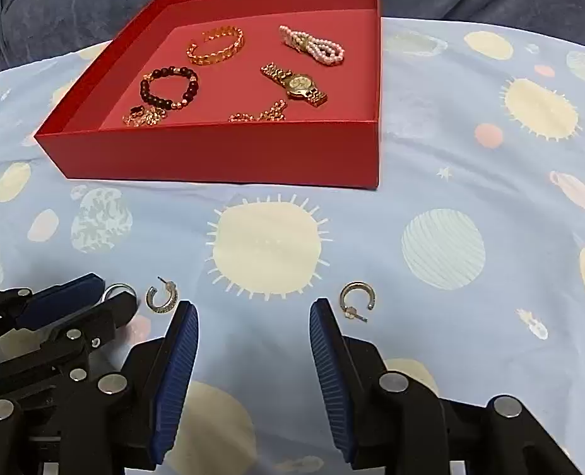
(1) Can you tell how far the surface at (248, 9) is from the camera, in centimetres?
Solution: 36 centimetres
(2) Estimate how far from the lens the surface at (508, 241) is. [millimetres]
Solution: 188 millimetres
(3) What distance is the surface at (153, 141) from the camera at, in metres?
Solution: 0.22 metres
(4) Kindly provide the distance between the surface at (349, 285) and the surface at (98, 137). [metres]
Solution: 0.18 metres
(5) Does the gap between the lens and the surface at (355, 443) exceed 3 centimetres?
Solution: yes
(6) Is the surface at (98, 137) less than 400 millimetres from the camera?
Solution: yes
